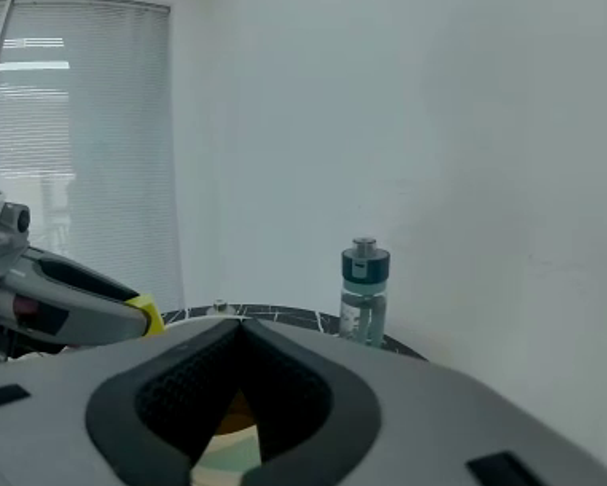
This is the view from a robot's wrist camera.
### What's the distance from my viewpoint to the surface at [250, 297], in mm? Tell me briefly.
In camera coordinates, the surface at [250, 297] has a depth of 1173 millimeters.

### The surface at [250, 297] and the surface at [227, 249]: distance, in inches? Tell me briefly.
The surface at [250, 297] and the surface at [227, 249] are 12.5 inches apart.

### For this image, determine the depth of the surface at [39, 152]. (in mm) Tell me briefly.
Seen from the camera, the surface at [39, 152] lies at a depth of 741 millimeters.

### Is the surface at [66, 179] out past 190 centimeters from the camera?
Nope.

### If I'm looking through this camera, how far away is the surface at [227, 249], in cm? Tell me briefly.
The range from the camera to the surface at [227, 249] is 131.0 centimeters.

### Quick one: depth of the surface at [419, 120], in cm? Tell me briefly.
The z-distance from the camera to the surface at [419, 120] is 50.7 centimeters.

